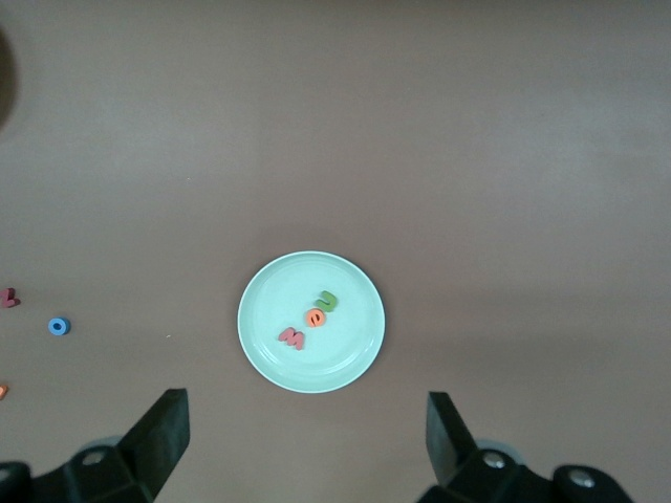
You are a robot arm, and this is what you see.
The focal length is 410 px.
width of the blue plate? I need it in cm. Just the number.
19.8
